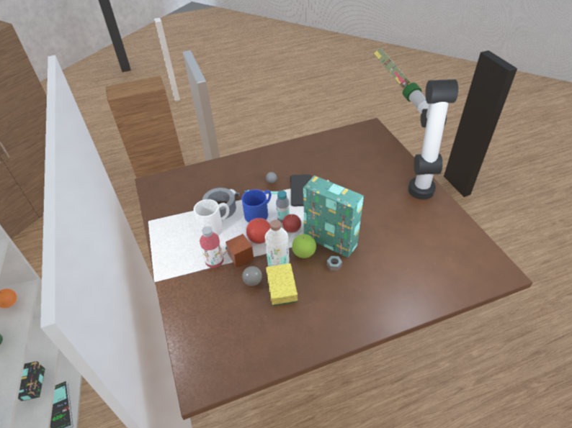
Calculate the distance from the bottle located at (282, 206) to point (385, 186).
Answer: 0.41 m.
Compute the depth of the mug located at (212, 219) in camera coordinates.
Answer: 1.35 m.
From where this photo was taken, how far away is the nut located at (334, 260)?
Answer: 1.31 m.
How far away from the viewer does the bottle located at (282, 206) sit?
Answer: 1.38 m.
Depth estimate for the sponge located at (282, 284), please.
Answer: 1.22 m.
